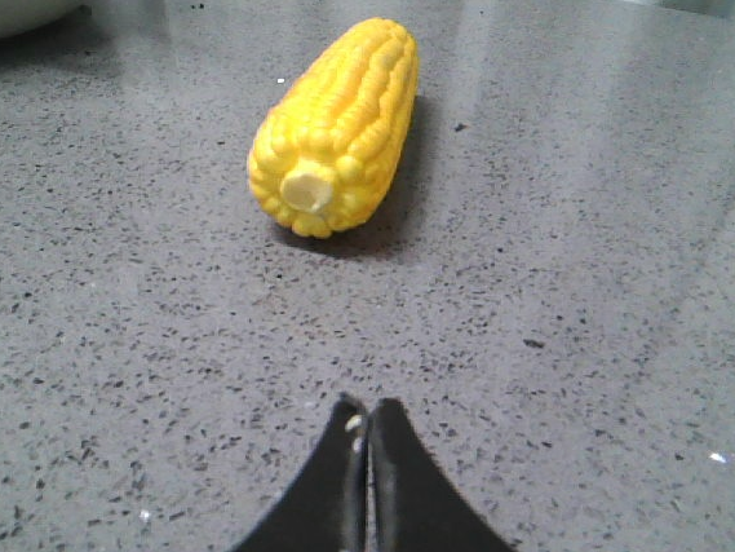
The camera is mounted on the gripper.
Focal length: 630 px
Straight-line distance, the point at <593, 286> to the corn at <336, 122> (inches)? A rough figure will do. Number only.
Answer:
4
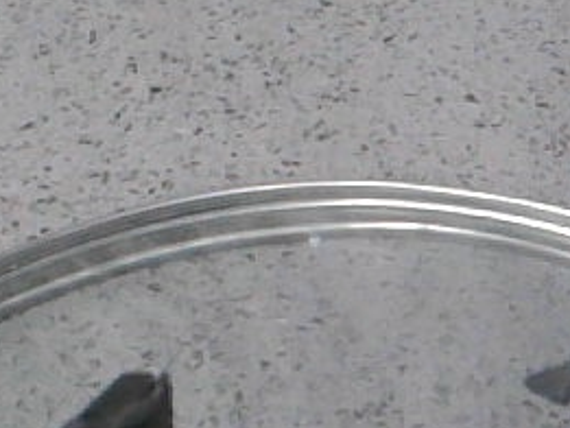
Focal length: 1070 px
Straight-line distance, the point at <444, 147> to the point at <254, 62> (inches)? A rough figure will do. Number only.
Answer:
2
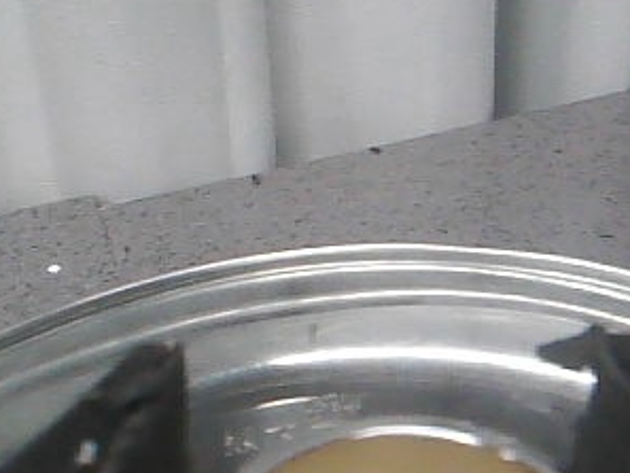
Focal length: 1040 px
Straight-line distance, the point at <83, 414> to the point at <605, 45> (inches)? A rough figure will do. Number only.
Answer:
19
